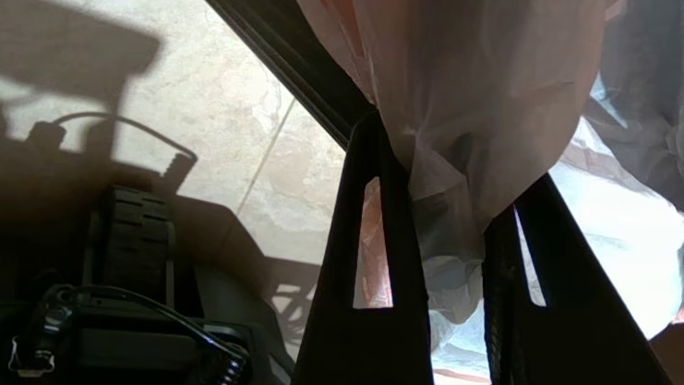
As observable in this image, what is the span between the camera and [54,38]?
511 millimetres

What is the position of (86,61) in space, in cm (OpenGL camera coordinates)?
(-22.3, 11.5, -53.3)

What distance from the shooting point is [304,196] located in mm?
722

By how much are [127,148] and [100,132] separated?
0.103ft

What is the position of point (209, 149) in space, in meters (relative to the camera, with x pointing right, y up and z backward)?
(-0.138, 0.046, -0.635)

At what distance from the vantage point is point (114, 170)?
2.064 feet

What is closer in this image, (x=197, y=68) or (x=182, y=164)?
(x=197, y=68)

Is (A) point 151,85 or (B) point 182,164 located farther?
(B) point 182,164

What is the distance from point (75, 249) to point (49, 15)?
21.7 cm

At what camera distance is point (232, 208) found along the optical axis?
2.323 ft

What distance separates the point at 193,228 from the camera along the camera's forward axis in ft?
2.362

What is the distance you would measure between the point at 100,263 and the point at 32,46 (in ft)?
0.641

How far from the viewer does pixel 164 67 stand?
21.77 inches

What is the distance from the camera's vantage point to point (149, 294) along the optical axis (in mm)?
565

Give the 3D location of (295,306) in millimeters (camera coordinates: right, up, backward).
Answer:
(-65, -164, -886)

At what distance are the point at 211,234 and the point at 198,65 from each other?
24.6 centimetres

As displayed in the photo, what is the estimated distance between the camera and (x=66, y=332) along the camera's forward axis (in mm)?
455

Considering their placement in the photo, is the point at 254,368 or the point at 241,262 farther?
the point at 241,262

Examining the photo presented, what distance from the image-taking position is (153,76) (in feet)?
1.828

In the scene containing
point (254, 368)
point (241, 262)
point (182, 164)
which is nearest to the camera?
point (254, 368)

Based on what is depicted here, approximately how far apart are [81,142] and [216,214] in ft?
0.570

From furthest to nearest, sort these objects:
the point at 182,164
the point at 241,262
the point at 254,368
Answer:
the point at 241,262 > the point at 182,164 > the point at 254,368

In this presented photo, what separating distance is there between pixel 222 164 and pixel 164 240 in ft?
0.366
